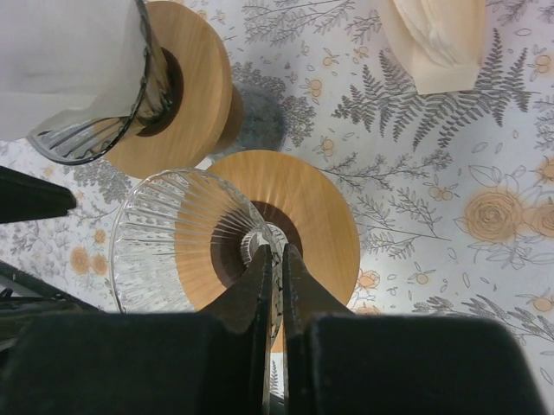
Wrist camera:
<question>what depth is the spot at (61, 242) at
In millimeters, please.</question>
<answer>492 mm.</answer>
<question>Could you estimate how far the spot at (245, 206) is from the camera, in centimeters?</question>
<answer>16.6 cm.</answer>
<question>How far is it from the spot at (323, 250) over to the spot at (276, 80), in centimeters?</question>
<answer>Just about 22.6 cm.</answer>
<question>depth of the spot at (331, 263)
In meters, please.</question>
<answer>0.182 m.</answer>
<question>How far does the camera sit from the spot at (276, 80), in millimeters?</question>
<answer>Approximately 346 mm.</answer>
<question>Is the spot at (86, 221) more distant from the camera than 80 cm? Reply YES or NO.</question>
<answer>NO</answer>
